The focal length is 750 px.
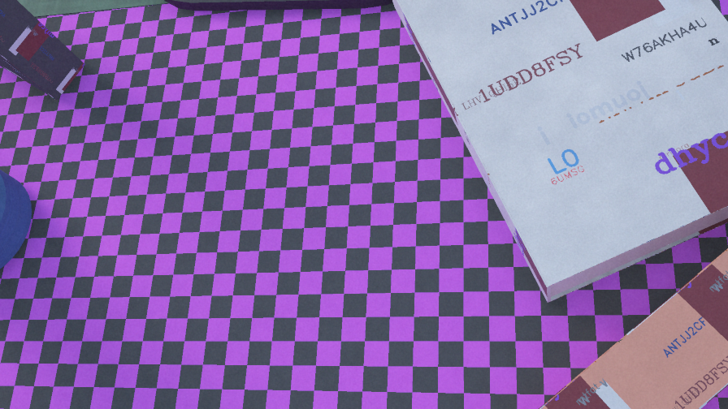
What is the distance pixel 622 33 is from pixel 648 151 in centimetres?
7.7

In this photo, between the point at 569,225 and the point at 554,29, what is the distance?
12.4 centimetres

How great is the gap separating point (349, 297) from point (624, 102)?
0.194 meters

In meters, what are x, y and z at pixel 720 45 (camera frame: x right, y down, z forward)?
(0.199, -0.089, 0.419)

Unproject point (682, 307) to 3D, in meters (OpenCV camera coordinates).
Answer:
(0.157, 0.051, 0.370)

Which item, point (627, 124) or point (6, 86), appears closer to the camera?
point (627, 124)

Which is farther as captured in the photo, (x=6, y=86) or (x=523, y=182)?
(x=6, y=86)

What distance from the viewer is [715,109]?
0.406 m

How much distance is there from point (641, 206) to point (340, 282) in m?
0.177

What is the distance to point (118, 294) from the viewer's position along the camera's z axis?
48.9cm

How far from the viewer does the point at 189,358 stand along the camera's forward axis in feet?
1.512

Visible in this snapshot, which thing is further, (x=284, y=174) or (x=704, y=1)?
(x=284, y=174)

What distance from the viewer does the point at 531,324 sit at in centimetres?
42.0

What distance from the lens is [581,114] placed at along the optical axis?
42.3cm

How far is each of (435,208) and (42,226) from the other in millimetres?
276

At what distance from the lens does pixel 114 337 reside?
0.479m

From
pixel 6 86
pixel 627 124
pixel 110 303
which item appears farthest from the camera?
pixel 6 86

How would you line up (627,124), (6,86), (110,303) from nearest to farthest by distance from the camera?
(627,124) → (110,303) → (6,86)

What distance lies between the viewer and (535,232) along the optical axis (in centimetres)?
40.4

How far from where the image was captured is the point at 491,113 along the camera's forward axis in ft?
1.433

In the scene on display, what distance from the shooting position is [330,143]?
494 mm

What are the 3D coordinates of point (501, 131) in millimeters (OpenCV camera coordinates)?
(79, -42, 431)

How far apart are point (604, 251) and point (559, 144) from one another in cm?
6.7
